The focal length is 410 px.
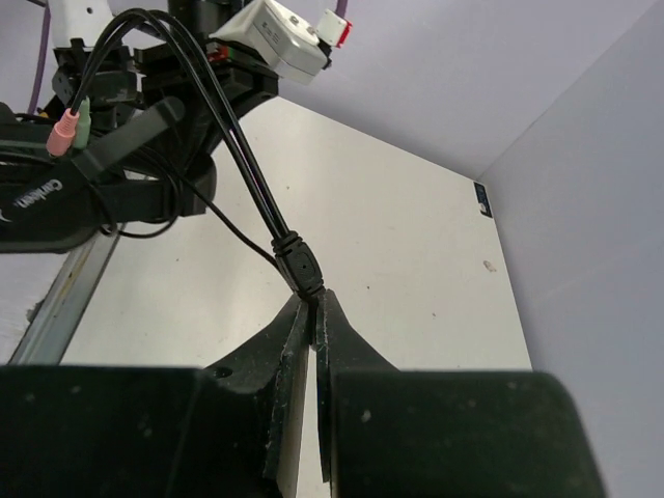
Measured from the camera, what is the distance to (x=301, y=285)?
13.5 cm

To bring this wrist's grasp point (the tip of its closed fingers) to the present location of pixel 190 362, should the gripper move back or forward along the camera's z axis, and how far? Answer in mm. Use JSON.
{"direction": "forward", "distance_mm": 328}

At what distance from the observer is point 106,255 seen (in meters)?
0.507

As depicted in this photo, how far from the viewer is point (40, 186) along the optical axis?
204 mm

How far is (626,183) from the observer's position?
2.193 feet

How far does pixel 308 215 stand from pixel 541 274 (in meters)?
0.462

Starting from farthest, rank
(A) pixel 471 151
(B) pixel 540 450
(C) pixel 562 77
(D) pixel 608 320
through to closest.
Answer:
(A) pixel 471 151, (C) pixel 562 77, (D) pixel 608 320, (B) pixel 540 450

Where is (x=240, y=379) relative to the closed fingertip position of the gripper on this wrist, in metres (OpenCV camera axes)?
(-0.002, -0.006, -0.114)

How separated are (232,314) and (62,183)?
34.6 centimetres

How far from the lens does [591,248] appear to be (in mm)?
694

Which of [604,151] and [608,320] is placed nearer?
[608,320]

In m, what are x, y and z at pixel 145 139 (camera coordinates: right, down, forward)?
(-0.106, -0.066, 0.229)

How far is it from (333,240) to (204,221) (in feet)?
0.690

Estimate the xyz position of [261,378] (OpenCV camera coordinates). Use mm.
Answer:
(-12, 22, 72)

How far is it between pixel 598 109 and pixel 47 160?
0.877m

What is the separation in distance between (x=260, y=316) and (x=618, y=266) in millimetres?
565

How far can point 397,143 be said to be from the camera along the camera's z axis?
96.6 cm

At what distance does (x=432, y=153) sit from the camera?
0.980 metres

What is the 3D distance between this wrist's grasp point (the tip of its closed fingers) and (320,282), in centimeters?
1.3

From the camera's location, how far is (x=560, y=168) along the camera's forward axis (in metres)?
0.801

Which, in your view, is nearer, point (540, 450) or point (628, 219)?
point (540, 450)

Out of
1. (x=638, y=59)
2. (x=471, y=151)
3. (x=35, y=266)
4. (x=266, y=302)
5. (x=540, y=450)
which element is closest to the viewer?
(x=540, y=450)

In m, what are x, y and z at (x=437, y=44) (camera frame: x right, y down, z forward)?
(0.203, -0.408, 0.779)

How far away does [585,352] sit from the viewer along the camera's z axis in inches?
25.68

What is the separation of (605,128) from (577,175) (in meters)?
0.093

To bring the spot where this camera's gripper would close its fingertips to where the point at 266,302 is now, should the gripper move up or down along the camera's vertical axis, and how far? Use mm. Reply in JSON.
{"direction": "down", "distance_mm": 49}

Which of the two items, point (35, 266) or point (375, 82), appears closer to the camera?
point (35, 266)
